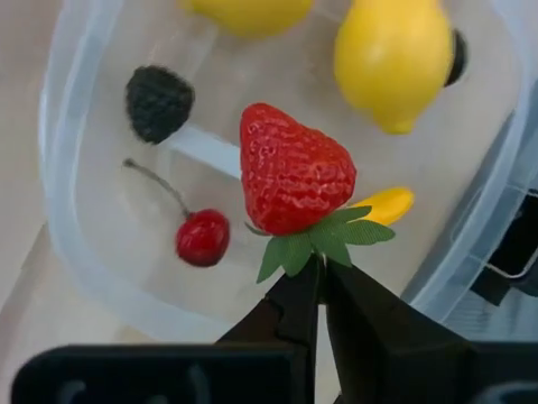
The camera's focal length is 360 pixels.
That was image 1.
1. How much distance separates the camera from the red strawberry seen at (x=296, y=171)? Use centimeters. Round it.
10 cm
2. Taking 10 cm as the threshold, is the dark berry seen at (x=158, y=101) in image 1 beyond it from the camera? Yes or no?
yes
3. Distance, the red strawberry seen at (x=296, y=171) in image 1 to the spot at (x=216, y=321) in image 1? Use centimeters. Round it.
13 cm
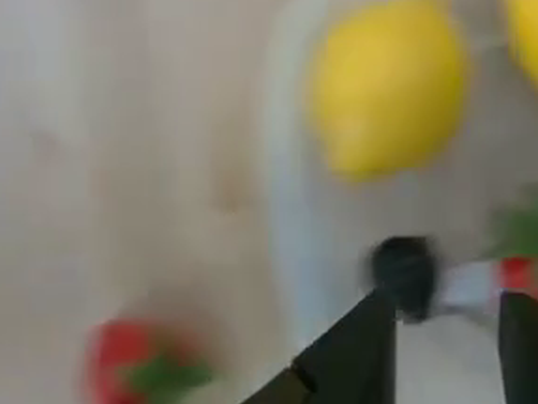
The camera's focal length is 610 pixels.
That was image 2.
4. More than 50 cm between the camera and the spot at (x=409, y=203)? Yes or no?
no
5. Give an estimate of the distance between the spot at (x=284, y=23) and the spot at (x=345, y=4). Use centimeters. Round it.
2 cm
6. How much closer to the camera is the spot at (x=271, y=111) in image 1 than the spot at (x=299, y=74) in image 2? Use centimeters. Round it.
9 cm
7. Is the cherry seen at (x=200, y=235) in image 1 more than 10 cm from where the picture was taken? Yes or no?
yes
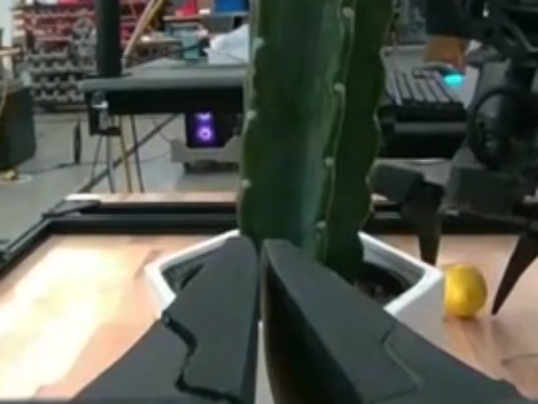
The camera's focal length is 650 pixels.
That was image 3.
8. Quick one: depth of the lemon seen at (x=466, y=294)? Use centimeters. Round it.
62 cm
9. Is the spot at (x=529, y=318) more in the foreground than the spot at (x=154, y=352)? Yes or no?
no
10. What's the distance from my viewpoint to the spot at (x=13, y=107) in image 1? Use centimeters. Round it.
15 cm
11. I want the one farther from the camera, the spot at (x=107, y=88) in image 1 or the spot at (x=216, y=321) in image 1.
the spot at (x=216, y=321) in image 1
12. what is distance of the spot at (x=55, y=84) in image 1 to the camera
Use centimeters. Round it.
15 cm
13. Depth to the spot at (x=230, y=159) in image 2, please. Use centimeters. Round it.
21 cm
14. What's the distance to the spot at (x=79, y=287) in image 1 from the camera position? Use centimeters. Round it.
18 cm
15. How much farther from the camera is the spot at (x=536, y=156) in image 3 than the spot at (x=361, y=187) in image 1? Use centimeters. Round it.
33 cm
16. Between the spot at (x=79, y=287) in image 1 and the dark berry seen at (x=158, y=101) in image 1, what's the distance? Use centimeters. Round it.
10 cm
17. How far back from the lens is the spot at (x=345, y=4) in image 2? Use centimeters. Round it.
20 cm
